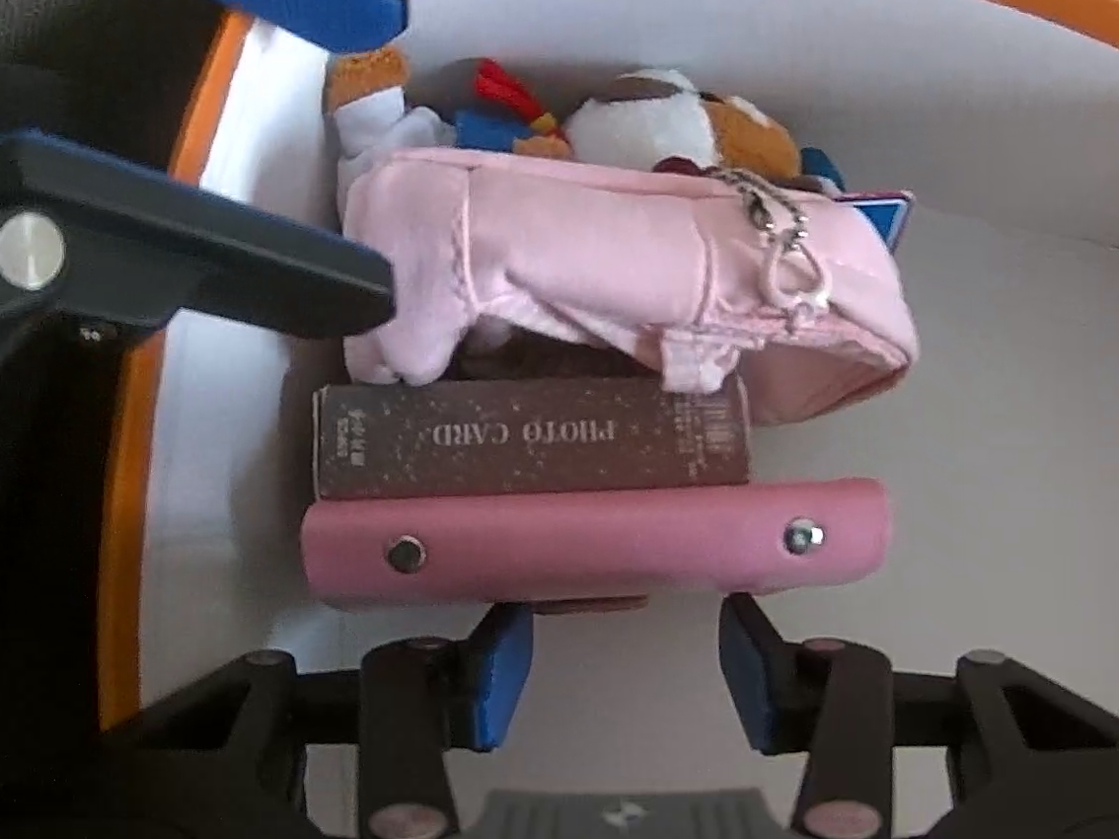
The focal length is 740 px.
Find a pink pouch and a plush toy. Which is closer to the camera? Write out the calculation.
Pink pouch: pixel (692, 537), depth ≈ 11.2 cm
Plush toy: pixel (648, 118), depth ≈ 16.0 cm
Depths: 11.2 < 16.0
Answer: pink pouch
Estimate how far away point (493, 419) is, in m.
0.118
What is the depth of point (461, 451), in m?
0.116
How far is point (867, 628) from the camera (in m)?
0.189
